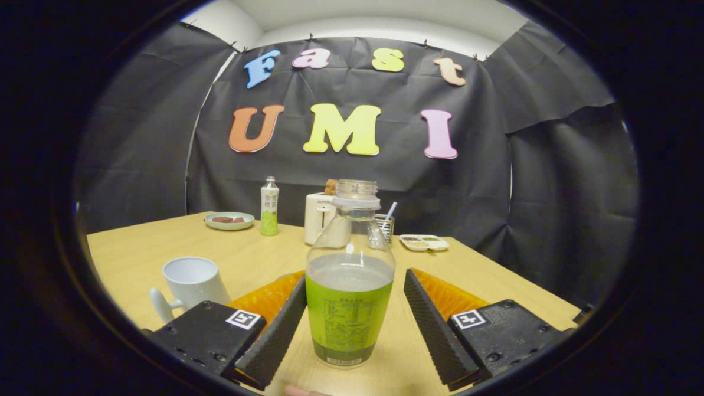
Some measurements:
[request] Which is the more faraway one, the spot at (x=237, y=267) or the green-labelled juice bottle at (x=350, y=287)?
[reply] spot at (x=237, y=267)
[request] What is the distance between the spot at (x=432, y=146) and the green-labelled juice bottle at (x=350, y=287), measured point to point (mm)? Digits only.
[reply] 865
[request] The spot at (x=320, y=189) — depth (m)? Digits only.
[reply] 0.838
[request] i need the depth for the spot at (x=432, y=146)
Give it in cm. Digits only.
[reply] 80.4
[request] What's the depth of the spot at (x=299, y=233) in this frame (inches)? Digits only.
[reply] 26.8
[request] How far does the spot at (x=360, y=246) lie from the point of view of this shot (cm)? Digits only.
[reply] 11.9
